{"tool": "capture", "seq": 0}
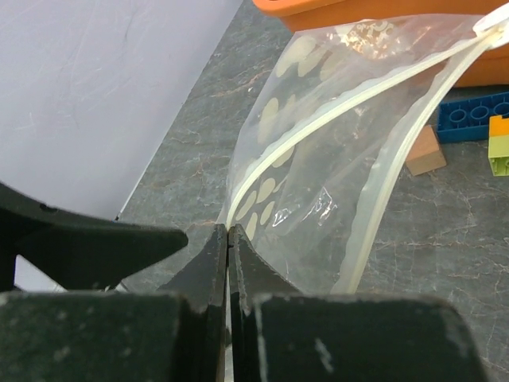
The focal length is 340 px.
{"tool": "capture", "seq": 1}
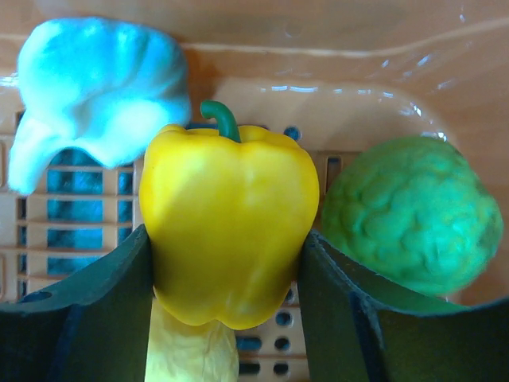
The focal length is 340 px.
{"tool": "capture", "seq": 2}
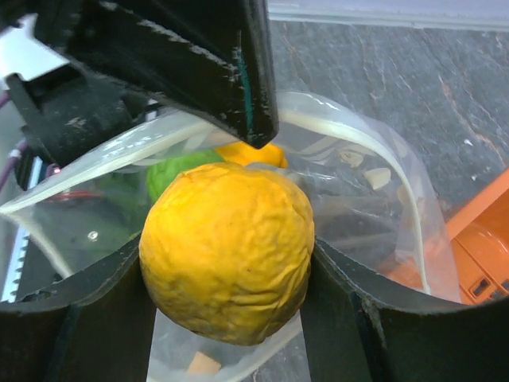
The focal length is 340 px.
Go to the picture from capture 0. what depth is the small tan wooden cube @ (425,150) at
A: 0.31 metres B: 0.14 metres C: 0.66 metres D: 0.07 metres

A

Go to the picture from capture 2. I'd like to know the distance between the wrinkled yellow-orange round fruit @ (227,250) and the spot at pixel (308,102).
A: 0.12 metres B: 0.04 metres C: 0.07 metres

C

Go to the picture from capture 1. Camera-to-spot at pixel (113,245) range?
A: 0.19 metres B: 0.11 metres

A

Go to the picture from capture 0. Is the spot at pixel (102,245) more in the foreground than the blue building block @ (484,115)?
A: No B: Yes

B

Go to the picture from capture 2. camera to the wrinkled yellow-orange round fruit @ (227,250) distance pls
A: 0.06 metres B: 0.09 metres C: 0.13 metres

B

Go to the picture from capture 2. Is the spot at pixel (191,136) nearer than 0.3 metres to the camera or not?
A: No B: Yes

B

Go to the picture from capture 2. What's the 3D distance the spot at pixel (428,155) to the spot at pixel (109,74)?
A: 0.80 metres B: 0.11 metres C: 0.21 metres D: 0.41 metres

D

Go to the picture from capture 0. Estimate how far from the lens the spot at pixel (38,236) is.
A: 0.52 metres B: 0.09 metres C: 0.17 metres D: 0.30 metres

C

